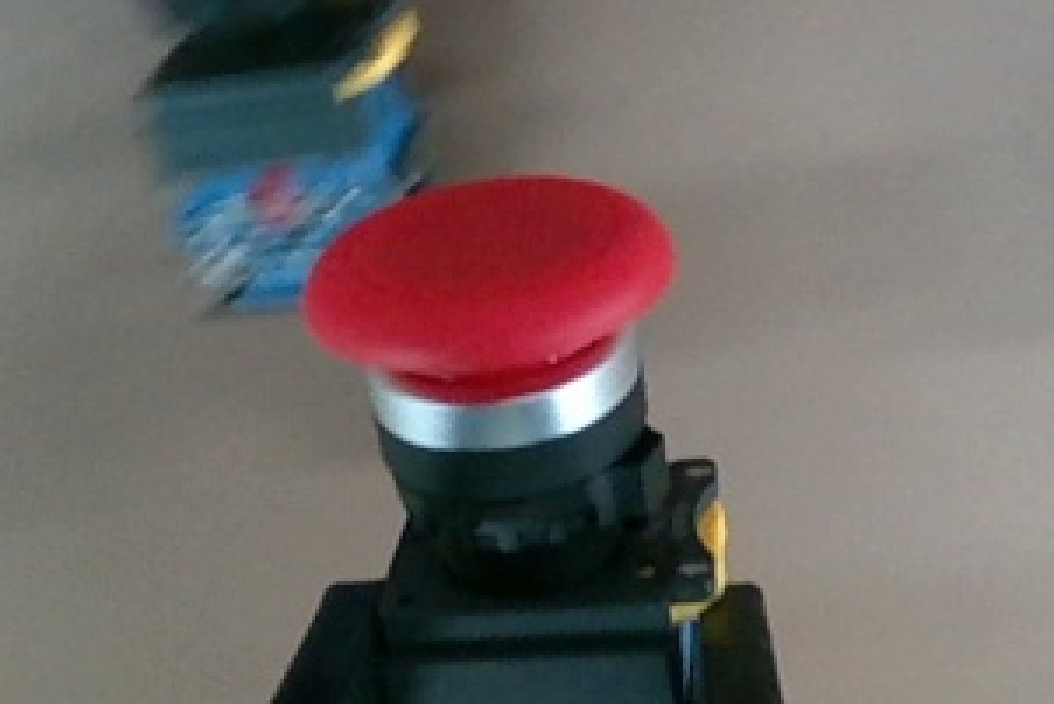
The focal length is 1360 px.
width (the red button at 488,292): 37 millimetres.
